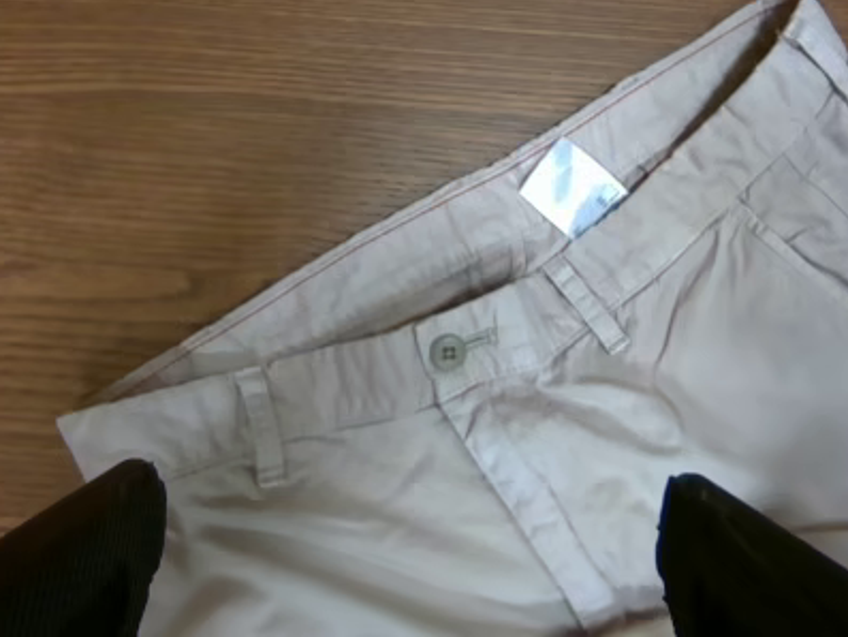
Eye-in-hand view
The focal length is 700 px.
TCP to the fabric @ (417, 490) along tool axis ... 174 mm
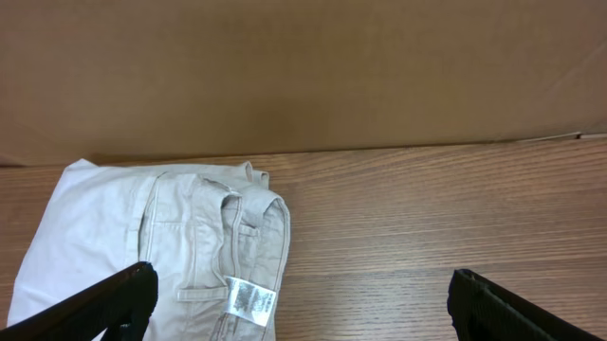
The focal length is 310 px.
TCP to the fabric @ (193, 218) along tool axis ... 204 mm
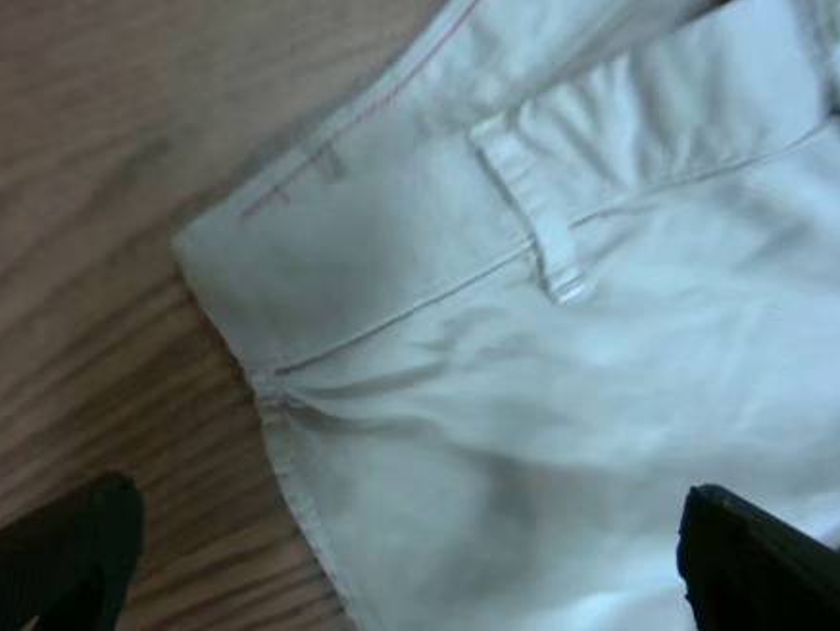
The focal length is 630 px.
TCP to the fabric @ (587, 287) along tool axis ... 106 mm
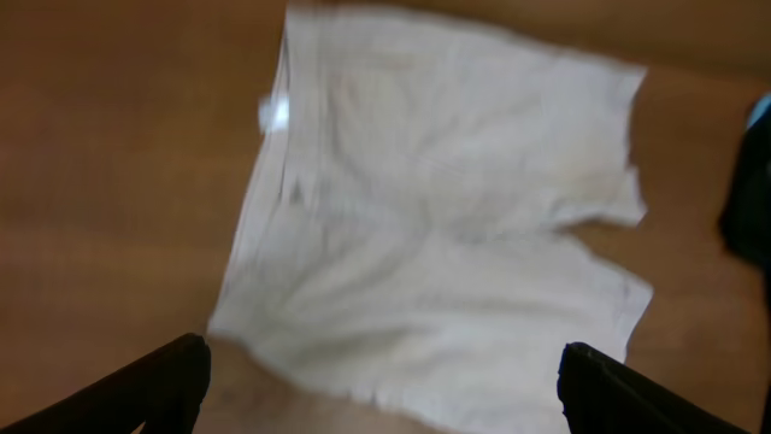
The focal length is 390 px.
TCP to the fabric @ (413, 314) along tool axis ... 309 mm
